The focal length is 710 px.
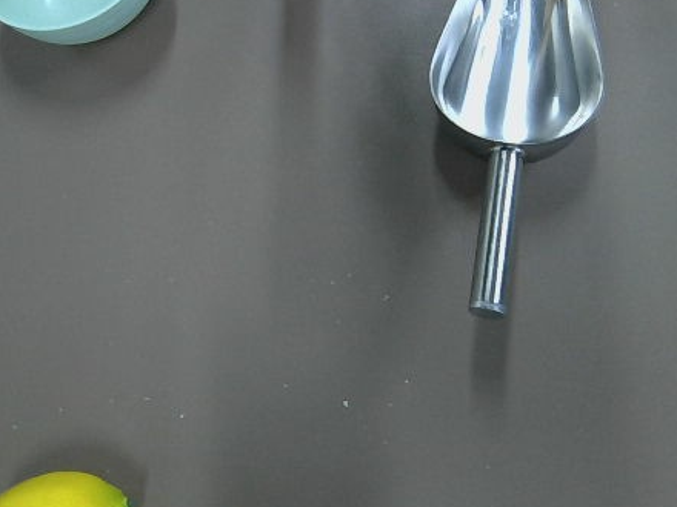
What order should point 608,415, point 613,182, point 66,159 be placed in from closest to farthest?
point 608,415
point 613,182
point 66,159

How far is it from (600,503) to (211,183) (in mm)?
288

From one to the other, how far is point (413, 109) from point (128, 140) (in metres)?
0.191

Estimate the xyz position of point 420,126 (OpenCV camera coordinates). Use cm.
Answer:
(5.2, -8.0, 45.0)

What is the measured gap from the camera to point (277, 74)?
0.470m

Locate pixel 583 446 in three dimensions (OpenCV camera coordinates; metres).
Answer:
(0.130, 0.103, 0.396)

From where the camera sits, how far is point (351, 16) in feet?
1.556

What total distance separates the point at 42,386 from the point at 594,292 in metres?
0.333

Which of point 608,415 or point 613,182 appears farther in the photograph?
point 613,182

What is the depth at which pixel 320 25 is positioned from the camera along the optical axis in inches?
18.70

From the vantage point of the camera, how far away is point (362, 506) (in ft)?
1.313

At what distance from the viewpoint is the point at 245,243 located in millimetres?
443

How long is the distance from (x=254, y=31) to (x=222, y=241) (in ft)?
0.495

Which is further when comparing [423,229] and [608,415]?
[423,229]

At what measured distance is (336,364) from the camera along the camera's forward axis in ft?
1.377

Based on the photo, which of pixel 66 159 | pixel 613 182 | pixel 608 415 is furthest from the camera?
pixel 66 159

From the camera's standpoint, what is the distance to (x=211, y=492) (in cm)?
41.0

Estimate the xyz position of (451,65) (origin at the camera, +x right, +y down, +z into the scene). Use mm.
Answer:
(67, -112, 422)

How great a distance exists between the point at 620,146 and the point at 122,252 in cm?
31.4

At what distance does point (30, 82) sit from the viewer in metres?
0.490

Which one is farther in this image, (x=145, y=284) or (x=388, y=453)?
(x=145, y=284)

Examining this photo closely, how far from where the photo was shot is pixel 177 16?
0.489 m

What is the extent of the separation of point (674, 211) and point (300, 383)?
0.777ft
